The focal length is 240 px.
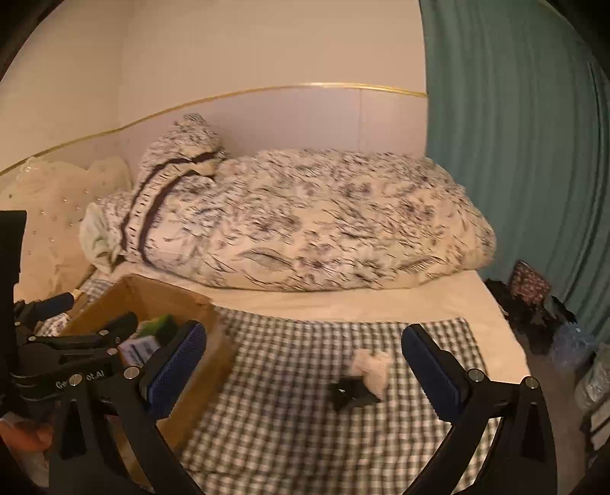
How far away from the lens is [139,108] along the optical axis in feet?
3.633

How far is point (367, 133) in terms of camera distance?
100.4 cm

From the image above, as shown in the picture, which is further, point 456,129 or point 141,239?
point 456,129

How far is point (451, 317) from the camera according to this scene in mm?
426

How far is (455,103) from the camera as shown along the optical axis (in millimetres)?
826

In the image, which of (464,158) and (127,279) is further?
(464,158)

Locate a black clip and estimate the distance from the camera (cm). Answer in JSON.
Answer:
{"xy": [351, 393], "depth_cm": 28.7}

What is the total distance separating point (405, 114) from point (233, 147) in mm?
914

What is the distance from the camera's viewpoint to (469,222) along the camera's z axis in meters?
0.543

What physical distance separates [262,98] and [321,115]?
323 millimetres

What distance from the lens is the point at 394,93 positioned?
863 mm

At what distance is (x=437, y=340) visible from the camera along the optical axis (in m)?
0.372

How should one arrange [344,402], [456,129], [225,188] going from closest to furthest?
[344,402]
[225,188]
[456,129]

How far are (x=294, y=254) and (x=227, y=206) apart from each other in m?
0.209

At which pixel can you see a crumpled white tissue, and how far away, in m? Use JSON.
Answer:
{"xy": [371, 367], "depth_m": 0.281}

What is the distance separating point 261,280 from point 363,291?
0.777 ft

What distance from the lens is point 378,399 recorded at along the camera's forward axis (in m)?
0.281

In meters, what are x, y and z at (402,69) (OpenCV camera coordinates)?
(0.467, -0.888, 0.786)

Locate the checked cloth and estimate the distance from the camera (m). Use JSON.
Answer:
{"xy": [286, 399], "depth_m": 0.314}

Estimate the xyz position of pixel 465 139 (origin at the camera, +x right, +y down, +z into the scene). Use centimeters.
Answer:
(84.1, -61.0, 90.9)
